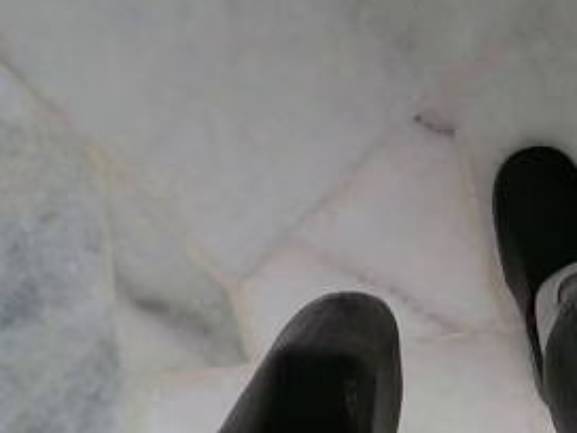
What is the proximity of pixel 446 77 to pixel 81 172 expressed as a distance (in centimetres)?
28.5

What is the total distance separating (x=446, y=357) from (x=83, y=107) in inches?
13.02

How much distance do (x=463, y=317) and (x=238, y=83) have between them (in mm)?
239

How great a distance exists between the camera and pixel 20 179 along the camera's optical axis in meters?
0.701

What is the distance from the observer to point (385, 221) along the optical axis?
0.638 meters

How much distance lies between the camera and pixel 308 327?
0.294ft

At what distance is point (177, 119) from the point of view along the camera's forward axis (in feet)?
2.191

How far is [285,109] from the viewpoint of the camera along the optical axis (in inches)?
25.54

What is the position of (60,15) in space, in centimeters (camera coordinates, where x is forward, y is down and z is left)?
(68.2, -14.8, 16.6)

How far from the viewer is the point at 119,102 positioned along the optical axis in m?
0.677

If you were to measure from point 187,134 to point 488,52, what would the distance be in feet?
0.755

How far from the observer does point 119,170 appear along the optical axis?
2.236 ft

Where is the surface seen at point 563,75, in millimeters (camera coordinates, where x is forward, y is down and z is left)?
(600, -101, -194)

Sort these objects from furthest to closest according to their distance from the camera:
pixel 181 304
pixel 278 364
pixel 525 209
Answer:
pixel 181 304, pixel 525 209, pixel 278 364

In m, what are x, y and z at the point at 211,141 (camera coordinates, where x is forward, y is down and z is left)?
(0.663, -0.055, 0.056)

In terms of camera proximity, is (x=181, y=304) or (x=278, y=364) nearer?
(x=278, y=364)

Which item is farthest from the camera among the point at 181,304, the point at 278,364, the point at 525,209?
the point at 181,304

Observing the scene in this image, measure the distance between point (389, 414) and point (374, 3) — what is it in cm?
57.2

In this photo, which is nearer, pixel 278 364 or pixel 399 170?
pixel 278 364

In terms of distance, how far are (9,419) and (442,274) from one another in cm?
36.3

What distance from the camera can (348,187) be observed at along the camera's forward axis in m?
0.642

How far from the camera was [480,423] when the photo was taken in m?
0.629

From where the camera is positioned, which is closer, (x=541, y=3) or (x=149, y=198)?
(x=541, y=3)
